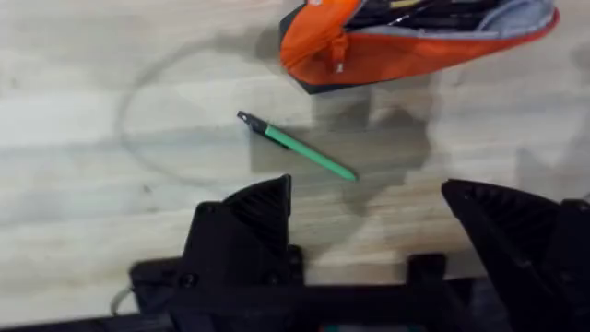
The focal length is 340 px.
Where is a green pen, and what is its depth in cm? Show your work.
Location: (297, 148)
Edges: (237, 115), (356, 177)
Size in the image = √((356 - 237)² + (177 - 115)²) = 134 px
True size ≈ 14.7 cm
Depth = focal length · true size / size in the image = 340 · 14.7 / 134 = 37.3 cm
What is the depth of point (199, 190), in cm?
37.3
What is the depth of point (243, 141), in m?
0.363
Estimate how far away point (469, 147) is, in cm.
37.7
